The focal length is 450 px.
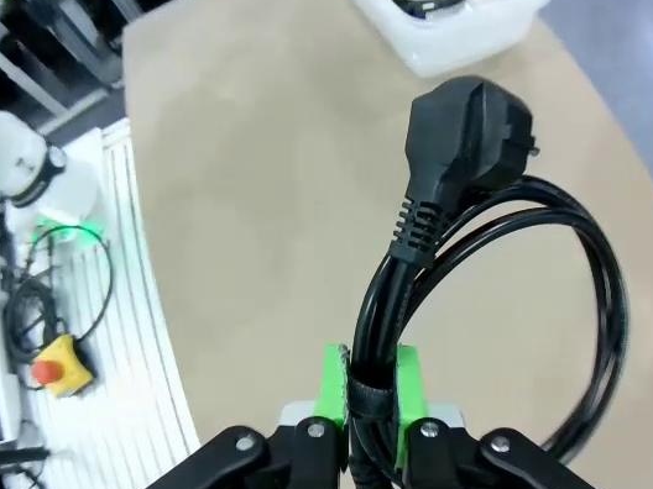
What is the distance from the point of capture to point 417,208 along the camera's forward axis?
0.419 feet

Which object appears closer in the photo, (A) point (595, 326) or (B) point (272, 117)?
(A) point (595, 326)

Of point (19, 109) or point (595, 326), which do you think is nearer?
point (595, 326)

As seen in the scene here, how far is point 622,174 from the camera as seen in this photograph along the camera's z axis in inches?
17.39

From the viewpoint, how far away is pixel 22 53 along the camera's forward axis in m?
1.848

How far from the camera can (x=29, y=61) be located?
1.926 m

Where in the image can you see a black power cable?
(465, 146)

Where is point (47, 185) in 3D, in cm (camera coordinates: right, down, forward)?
(-44.9, -9.5, 61.7)

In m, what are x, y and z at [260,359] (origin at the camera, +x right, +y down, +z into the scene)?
(-0.071, 0.121, 0.457)

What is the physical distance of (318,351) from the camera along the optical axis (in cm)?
44.9

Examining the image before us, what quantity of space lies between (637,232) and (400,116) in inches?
12.28

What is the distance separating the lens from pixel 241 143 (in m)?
0.540

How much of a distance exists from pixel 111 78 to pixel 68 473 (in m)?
1.725

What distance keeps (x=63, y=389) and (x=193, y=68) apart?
52.7cm

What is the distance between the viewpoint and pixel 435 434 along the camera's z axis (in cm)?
9.6

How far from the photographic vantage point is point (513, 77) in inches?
19.81

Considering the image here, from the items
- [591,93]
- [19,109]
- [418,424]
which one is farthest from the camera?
[19,109]

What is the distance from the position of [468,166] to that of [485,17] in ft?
1.259
